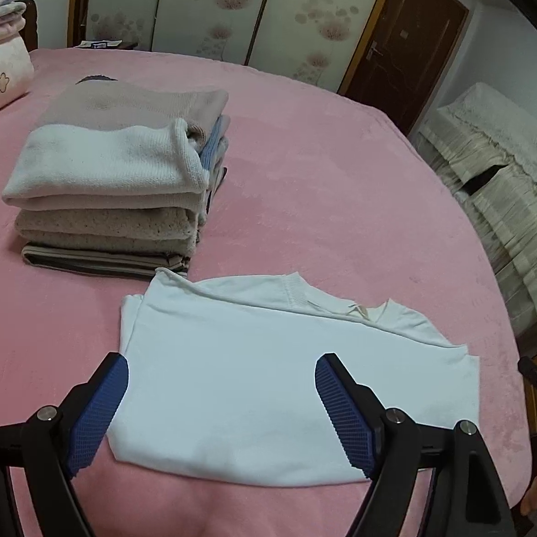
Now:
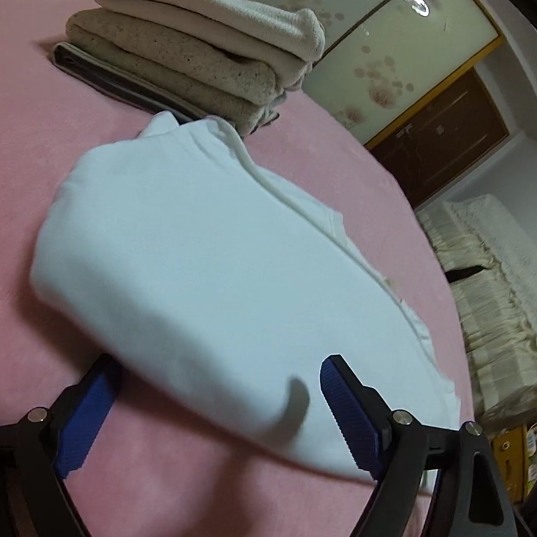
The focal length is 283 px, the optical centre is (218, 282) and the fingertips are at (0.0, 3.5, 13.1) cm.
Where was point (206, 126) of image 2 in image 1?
[160, 281]
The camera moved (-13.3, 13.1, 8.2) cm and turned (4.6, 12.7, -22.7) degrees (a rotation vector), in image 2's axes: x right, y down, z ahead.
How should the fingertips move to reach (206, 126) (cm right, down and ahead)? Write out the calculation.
Same point in image 1: (160, 281)
Lens distortion: too large to triangulate
Depth by eye ≈ 21.7 cm
Right of the camera ≈ -1.0 cm
Down from the camera ≈ -13.5 cm
Offset = (right, down, depth) - fingertips = (-1.0, -13.5, 21.7) - (0.0, 3.5, 13.1) = (-1.0, -17.0, 8.6) cm
Between the fingers? no
